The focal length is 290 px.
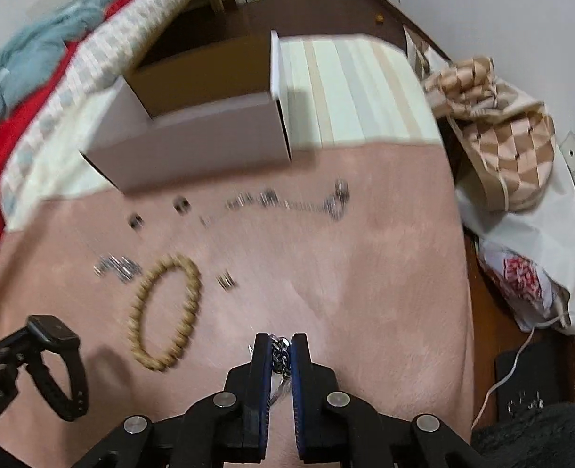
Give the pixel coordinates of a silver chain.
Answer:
[281,355]

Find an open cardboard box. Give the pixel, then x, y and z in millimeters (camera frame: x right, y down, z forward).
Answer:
[198, 146], at (-72, -73, 224)

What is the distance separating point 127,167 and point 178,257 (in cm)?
10.4

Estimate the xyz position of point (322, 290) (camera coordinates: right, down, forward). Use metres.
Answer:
(0.023, 0.038, 0.191)

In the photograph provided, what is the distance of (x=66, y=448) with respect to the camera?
0.151 metres

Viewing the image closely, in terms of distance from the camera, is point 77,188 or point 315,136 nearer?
point 315,136

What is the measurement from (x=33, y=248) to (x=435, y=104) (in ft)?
2.356

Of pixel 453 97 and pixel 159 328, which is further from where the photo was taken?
pixel 453 97

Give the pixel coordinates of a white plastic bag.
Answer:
(532, 268)

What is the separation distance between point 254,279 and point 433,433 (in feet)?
0.535

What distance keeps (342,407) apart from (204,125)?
0.204 m

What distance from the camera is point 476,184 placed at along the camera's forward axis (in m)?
0.543

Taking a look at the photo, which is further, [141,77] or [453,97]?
[453,97]

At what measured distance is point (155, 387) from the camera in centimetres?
17.4

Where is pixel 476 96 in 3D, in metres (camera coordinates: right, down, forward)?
(0.426, -0.325, 0.502)

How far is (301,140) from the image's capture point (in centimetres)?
25.6

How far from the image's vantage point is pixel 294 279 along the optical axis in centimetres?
19.8

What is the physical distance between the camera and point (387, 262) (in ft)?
0.635

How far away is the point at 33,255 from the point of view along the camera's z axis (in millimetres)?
251

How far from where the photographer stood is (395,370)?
0.160m

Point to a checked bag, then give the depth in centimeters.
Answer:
(499, 136), 51.6 centimeters

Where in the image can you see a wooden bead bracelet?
(167, 311)
